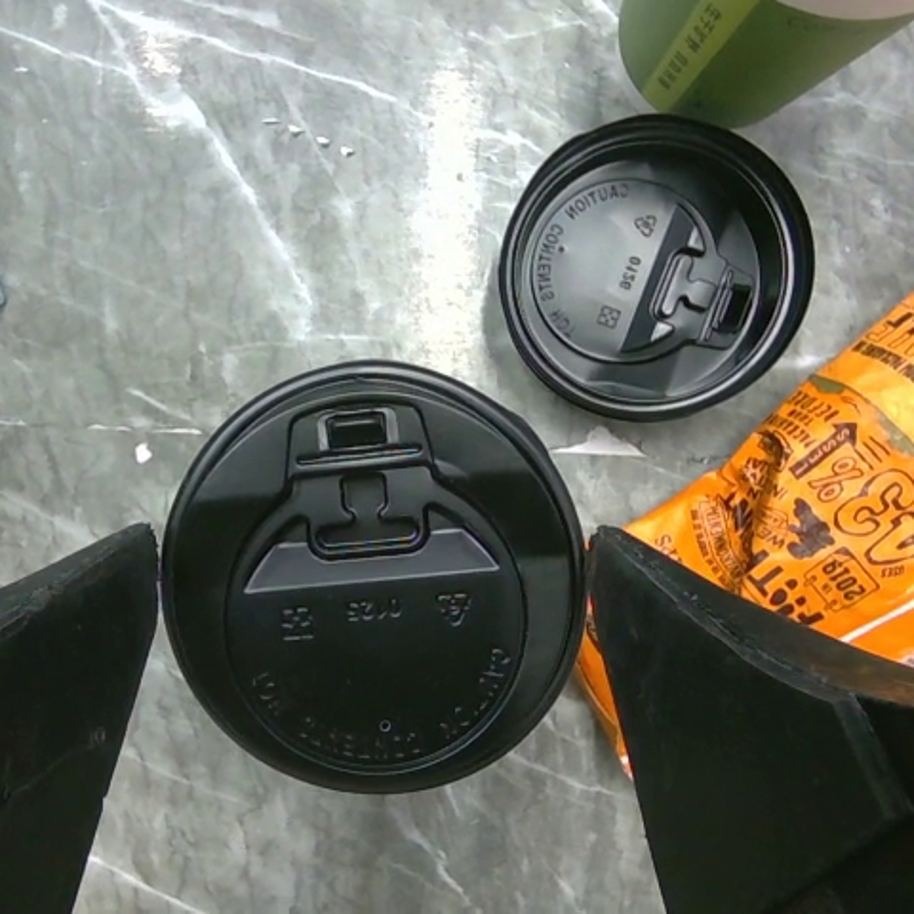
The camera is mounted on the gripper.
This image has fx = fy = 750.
Operator: For my lab report, what is the width of the lid near (374, 570)? In metres, please.
Robot: The real-world width of the lid near (374, 570) is close to 0.083 meters.
Operator: Which is nearer to us in this shot, the lid near (374, 570) or the orange snack packet near (848, 518)?
Robot: Between the lid near (374, 570) and the orange snack packet near (848, 518), the lens is nearest to the lid.
